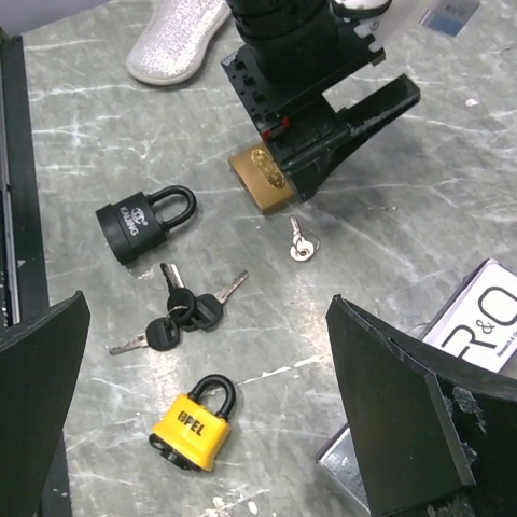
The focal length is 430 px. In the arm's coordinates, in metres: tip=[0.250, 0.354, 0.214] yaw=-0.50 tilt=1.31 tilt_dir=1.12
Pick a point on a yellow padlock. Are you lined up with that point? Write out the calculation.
Yellow padlock: pixel (194, 423)
Where the gripper would land if it went straight down: (260, 387)
Offset right in the picture: about -0.044 m
Offset up in the picture: about -0.028 m
Picture right, in the arm's axes = (cos(yaw), sin(yaw)) = (cos(-0.50), sin(-0.50)) = (0.878, -0.479)
Picture up, in the arm's axes = (-sin(yaw), cos(yaw)) = (0.479, 0.878)
Move = offset right * picture right + offset up * picture up = -0.044 * (0.878, -0.479) + (-0.028) * (0.479, 0.878) = (-0.052, -0.004) m
Target = tip + move = (0.250, 0.354) + (-0.052, -0.004) = (0.198, 0.350) m
Distance to move = sqrt((-0.052)^2 + (-0.004)^2) = 0.052 m
Lined up (within 0.02 m)? 0.052 >= 0.02, so no
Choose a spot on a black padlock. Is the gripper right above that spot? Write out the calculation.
Black padlock: pixel (143, 226)
Where the gripper would land if it went straight down: (260, 387)
Offset right in the picture: about -0.095 m
Offset up in the picture: about 0.134 m
Picture right, in the arm's axes = (cos(yaw), sin(yaw)) = (cos(-0.50), sin(-0.50)) = (0.878, -0.479)
Picture up, in the arm's axes = (-sin(yaw), cos(yaw)) = (0.479, 0.878)
Move = offset right * picture right + offset up * picture up = -0.095 * (0.878, -0.479) + 0.134 * (0.479, 0.878) = (-0.019, 0.163) m
Target = tip + move = (0.250, 0.354) + (-0.019, 0.163) = (0.231, 0.517) m
Distance to move = sqrt((-0.019)^2 + 0.163^2) = 0.164 m
Lined up (within 0.02 m)? 0.164 >= 0.02, so no
